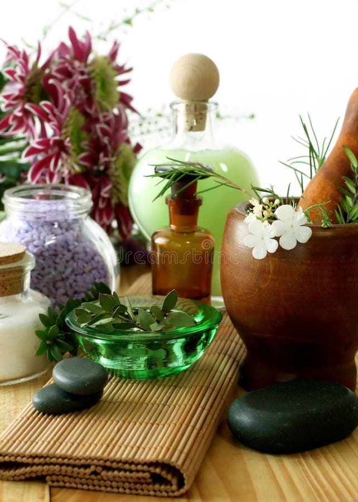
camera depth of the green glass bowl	640 mm
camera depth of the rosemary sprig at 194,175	720 mm
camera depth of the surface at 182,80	792 mm
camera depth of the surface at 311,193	668 mm
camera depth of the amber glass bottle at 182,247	751 mm
